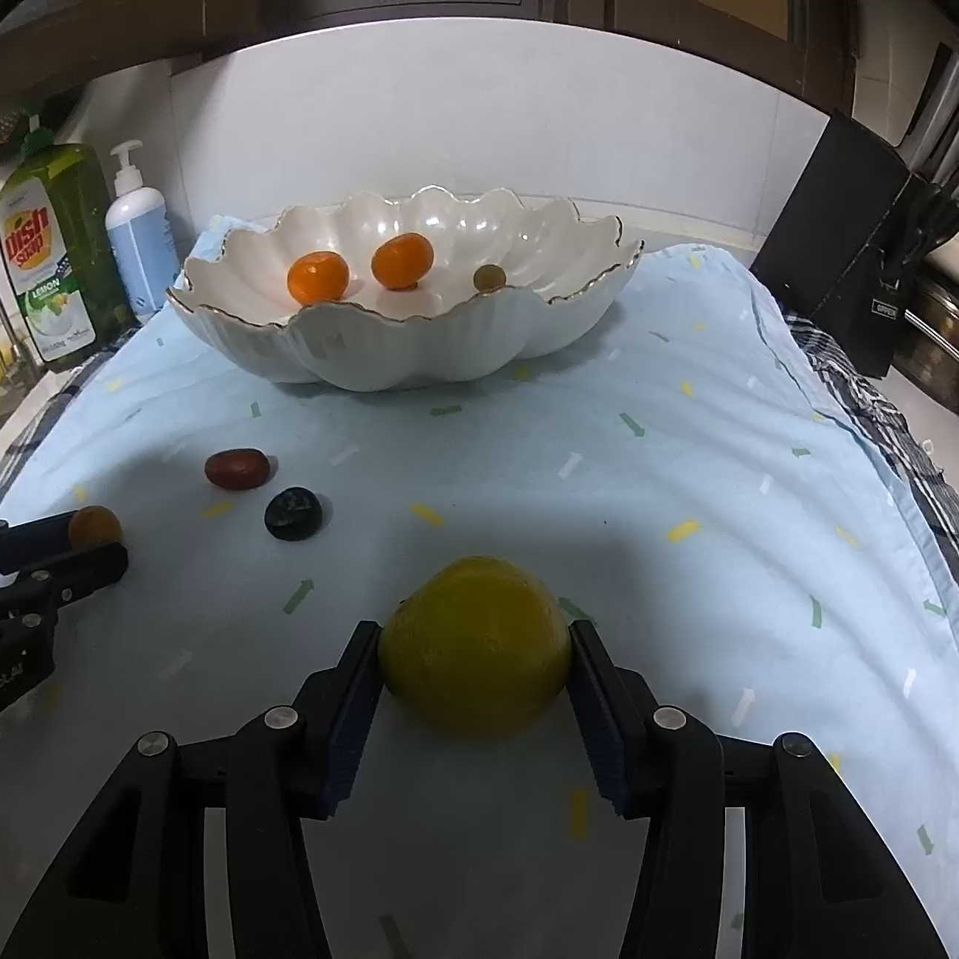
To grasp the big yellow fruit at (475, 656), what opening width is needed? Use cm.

roughly 4.3 centimetres

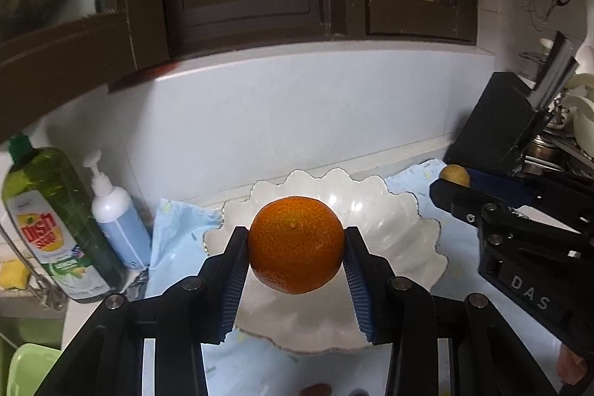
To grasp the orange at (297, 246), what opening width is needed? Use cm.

roughly 4.1 centimetres

